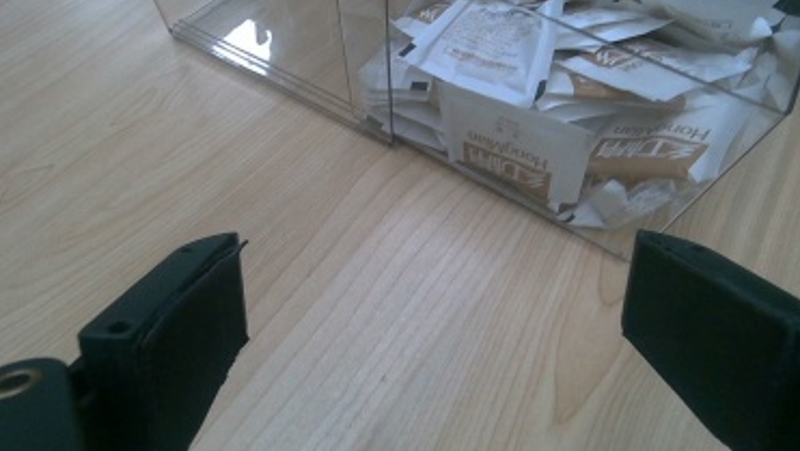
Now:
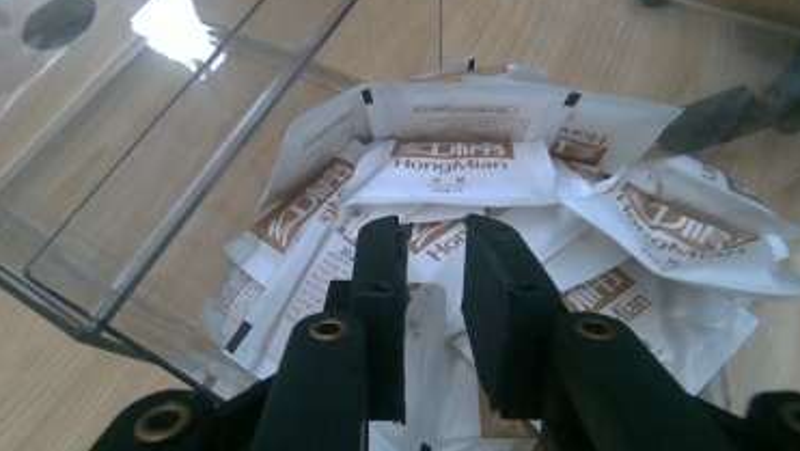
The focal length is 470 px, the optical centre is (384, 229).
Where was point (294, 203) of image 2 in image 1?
[437, 3]
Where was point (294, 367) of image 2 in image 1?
on the gripper
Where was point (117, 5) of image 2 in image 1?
out of view
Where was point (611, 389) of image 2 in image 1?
on the gripper
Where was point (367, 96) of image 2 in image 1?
out of view
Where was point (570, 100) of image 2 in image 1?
out of view
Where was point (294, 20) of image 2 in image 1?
out of view
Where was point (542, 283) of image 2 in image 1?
on the gripper
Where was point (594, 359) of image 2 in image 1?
on the gripper
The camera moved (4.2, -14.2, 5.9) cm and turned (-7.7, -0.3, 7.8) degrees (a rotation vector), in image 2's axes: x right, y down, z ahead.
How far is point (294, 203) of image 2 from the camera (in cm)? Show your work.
Match in image 1: (437, 3)
Lens distortion: small
Corrected for the turn = (437, 3) rotated by (7.7, 0.3, -7.8) degrees = (406, -87)
Parallax in y = -87 - 203 = -290 px
Pixels from centre = -87 - 229 = -316 px
Depth = (focal length * move down - pixels from centre * move ahead) / parallax = (470 * (-14.2) - (-316) * 5.9) / (-290) = (-6674 - (-1864.4)) / (-290) = -4809.6 / (-290) = 16.6 cm
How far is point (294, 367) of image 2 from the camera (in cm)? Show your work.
Match in image 1: it moves with the camera, so can't triangulate
Depth ~ 6.3 cm
